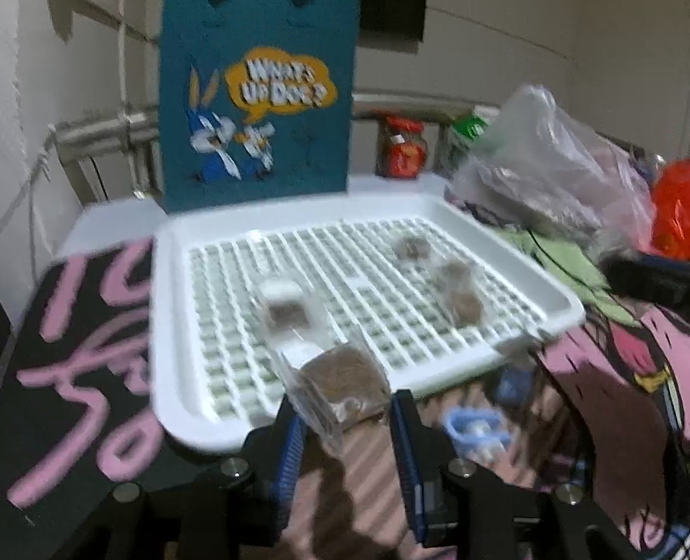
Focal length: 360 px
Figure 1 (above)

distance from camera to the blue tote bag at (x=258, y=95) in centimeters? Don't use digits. Forty-three centimetres
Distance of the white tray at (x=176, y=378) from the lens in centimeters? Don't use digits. Seventeen centimetres
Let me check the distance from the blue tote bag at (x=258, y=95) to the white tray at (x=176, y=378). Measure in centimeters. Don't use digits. Thirty-nine centimetres
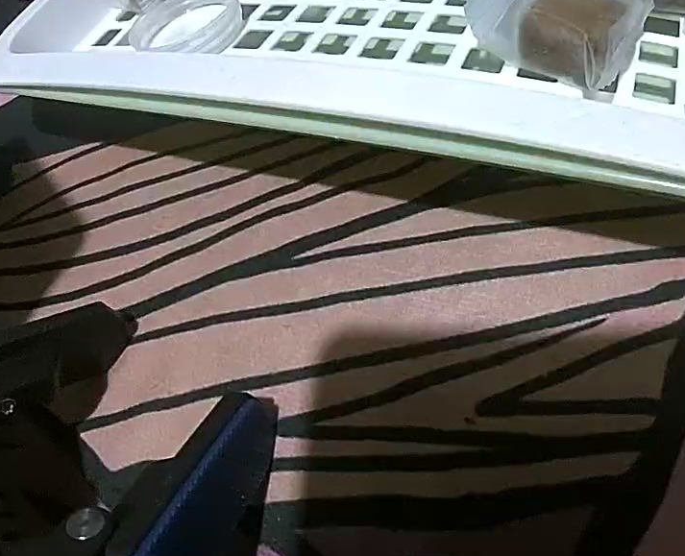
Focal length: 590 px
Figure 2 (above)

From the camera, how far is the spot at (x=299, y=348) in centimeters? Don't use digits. Thirteen centimetres
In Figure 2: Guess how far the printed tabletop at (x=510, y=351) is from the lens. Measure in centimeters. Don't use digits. Twelve centimetres
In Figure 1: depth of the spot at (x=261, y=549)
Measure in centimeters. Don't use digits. Thirteen centimetres
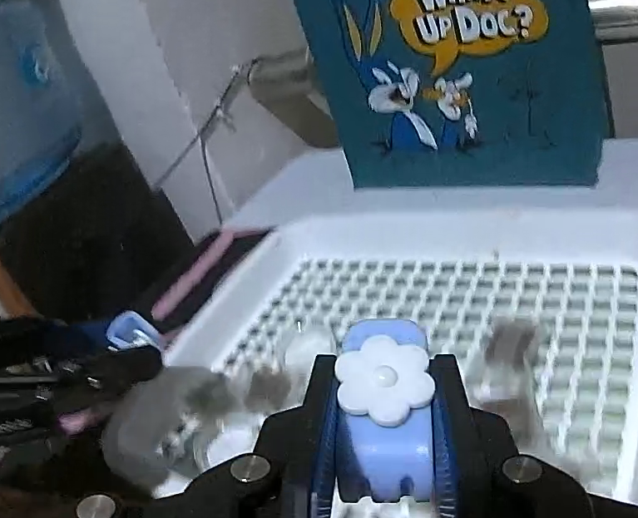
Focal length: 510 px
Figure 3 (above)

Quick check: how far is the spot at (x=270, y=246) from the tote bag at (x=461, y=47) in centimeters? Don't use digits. Twenty-four centimetres
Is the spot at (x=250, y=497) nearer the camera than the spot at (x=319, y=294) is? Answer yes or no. Yes
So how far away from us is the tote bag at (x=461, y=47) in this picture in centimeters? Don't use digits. Forty-two centimetres
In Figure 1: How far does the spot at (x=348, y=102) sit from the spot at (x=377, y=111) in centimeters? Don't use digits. Fourteen centimetres
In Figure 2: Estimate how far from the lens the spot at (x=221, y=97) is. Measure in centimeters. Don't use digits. Thirteen centimetres
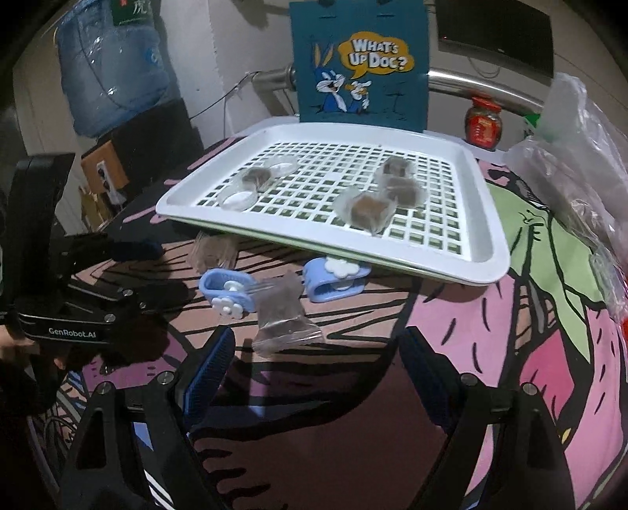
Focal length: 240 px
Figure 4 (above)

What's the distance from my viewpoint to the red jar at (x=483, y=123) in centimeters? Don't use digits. Thirty-three centimetres
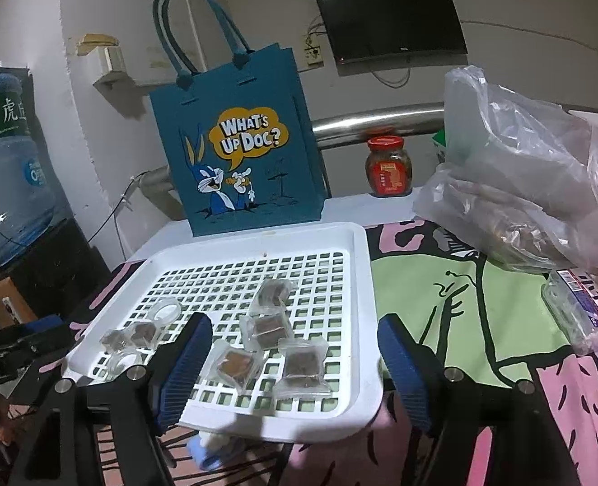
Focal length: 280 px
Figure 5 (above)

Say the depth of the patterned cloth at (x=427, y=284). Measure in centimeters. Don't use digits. Twenty-six centimetres
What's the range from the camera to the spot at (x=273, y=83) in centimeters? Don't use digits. Thirty-eight centimetres
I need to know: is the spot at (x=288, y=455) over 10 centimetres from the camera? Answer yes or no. Yes
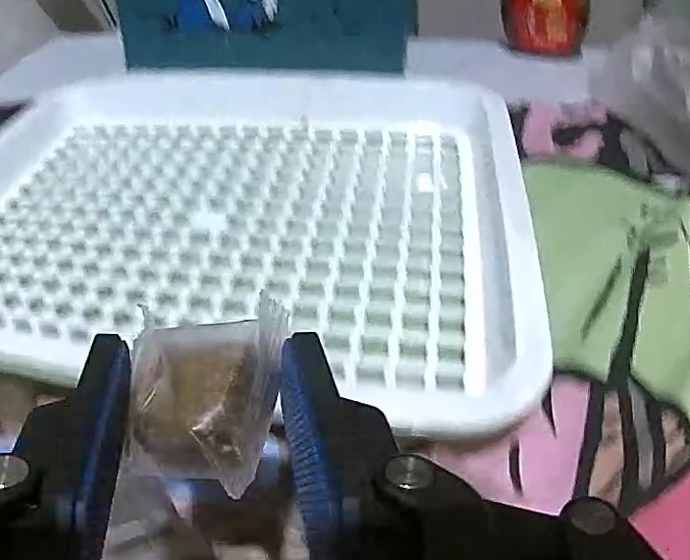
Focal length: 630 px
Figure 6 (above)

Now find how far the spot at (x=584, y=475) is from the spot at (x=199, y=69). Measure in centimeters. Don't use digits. Forty-seven centimetres
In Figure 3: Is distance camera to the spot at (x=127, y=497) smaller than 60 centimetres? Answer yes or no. Yes
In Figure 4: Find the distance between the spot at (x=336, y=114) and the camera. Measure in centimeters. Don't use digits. Forty-three centimetres
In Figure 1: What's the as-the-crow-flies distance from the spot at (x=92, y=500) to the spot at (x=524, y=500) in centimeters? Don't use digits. Twenty-one centimetres
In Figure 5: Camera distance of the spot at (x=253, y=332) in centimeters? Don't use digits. Twenty-two centimetres
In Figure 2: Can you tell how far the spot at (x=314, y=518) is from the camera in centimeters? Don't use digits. Eleven centimetres
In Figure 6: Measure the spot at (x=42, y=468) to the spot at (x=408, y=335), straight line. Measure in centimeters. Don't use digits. Twenty centimetres
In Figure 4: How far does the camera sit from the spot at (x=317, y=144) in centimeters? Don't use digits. Thirty-three centimetres
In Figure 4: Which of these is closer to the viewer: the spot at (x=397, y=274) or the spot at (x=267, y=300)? The spot at (x=267, y=300)
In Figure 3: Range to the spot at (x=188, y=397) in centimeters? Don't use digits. Thirty-two centimetres
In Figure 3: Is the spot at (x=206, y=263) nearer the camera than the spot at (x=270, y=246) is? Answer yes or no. No
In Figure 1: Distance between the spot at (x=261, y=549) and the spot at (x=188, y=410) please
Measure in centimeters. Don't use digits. Eight centimetres
